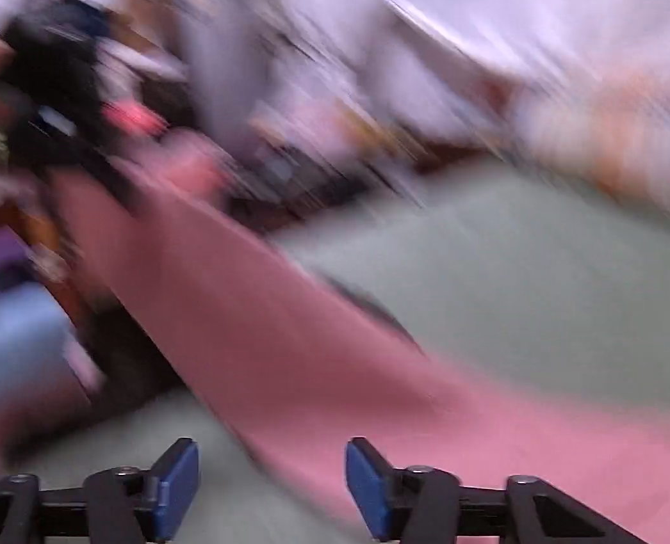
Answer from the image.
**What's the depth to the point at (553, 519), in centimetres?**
about 7.3 centimetres

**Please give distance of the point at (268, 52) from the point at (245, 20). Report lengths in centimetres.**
about 23.1 centimetres

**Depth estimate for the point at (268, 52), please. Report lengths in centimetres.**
about 247.8 centimetres

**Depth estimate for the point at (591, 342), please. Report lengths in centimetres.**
about 45.2 centimetres

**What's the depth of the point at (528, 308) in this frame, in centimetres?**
about 52.2 centimetres

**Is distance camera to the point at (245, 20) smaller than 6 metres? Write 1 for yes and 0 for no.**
1

